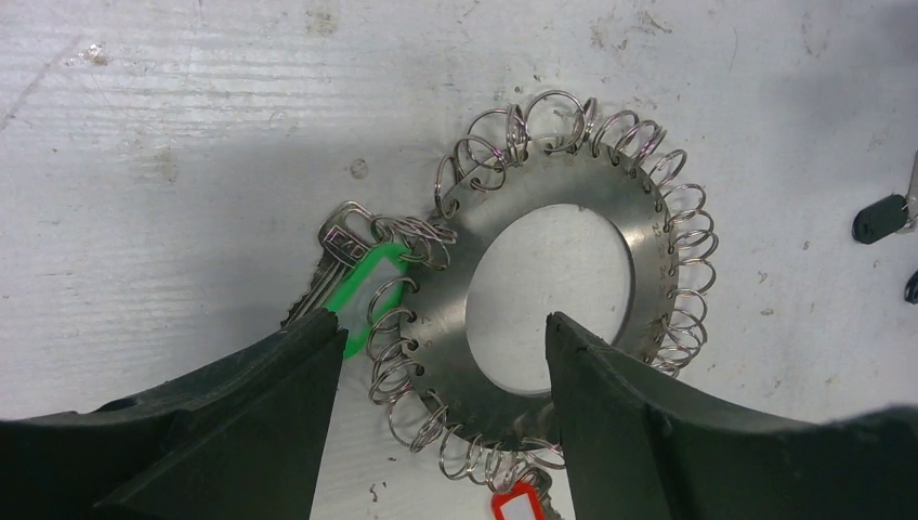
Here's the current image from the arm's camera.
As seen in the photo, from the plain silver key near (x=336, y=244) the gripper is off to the right.
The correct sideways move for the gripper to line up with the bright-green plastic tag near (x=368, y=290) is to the left.
